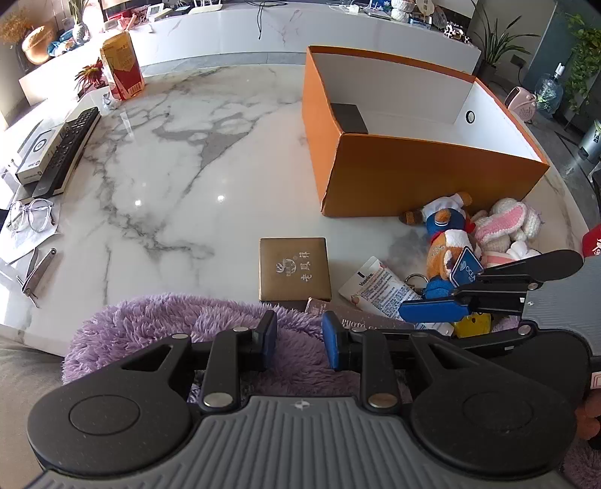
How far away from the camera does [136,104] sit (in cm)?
42.2

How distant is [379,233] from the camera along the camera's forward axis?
0.312 m

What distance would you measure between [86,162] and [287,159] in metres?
0.337

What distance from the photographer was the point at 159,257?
0.277 m

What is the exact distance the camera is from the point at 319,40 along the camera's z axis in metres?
1.346

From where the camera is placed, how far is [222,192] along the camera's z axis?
1.062ft

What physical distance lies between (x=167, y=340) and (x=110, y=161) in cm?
39.4

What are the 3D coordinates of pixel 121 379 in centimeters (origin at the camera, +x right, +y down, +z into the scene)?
(-4.9, 3.5, 5.9)

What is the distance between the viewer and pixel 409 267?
29.3cm

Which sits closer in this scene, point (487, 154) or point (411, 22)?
point (487, 154)

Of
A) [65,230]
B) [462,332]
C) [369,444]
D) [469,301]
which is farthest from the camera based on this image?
[65,230]

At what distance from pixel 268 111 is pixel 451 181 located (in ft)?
0.985

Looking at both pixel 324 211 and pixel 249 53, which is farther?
pixel 249 53

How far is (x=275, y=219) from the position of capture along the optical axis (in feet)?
1.017

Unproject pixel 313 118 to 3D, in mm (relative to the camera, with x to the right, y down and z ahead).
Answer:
(15, -164, 318)

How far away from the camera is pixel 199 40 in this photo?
126.6 centimetres

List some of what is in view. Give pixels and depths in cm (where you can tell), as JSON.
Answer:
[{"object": "metal clipper", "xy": [37, 271]}, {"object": "pink rabbit plush", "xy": [503, 225], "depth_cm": 25.8}, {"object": "gold square box", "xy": [294, 269], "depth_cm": 23.3}, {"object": "sailor plush dog", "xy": [447, 229], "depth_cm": 26.0}, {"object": "flat box", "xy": [40, 152]}, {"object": "black case", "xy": [349, 116], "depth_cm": 35.7}]

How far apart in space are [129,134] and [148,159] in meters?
0.096
